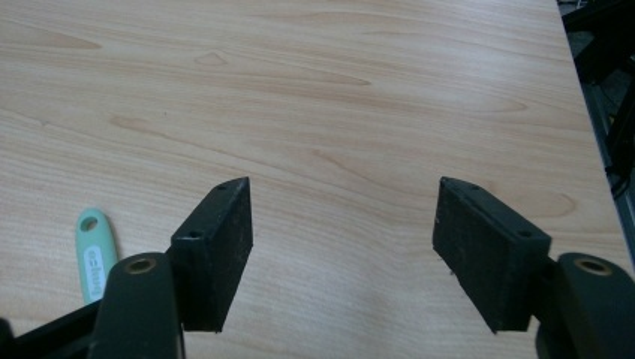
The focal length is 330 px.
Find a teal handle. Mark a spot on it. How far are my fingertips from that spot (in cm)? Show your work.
Where the fingertips would meet: pixel (342, 198), depth ≈ 11.2 cm
Teal handle: pixel (93, 234), depth ≈ 14.8 cm
Ahead = object depth - fingertip depth = 14.8 - 11.2 = 3.6 cm
Right of the fingertips ≈ -11.1 cm
Down from the fingertips ≈ 1.9 cm
Distance = √(ahead² + right² + down²) = √(3.6² + (-11.1)² + 1.9²) = 11.8 cm
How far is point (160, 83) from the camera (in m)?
0.199
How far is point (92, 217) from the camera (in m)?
0.154
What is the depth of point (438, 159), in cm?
18.0
